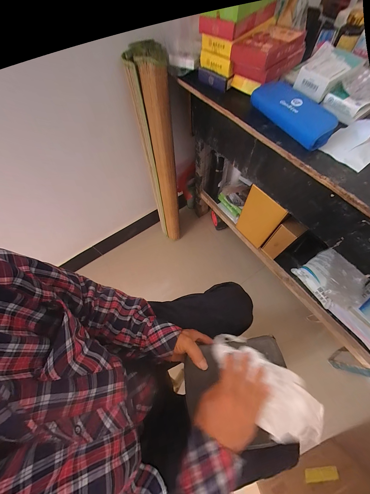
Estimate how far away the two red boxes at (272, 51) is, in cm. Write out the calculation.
Opposite edges: (232, 69), (305, 38)
Real span ≈ 17.4 cm
Span in the image = √((305 − 232)² + (69 − 38)²) = 79 px
Focal length ≈ 180 px
Depth = focal length × real span / span in the image = 180 × 17.4 / 79 = 39.6 cm
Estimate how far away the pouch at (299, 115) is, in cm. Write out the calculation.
Opposite edges: (256, 88), (328, 140)
Real span ≈ 17.8 cm
Span in the image = √((328 − 256)² + (140 − 88)²) = 89 px
Depth = focal length × real span / span in the image = 180 × 17.8 / 89 = 36.0 cm
